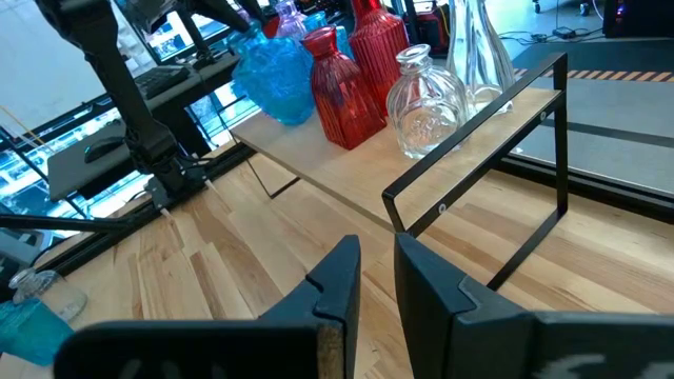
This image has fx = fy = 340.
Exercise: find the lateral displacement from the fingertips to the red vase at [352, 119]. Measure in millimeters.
2 mm left
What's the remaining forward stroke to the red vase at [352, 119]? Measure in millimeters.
roughly 246 mm
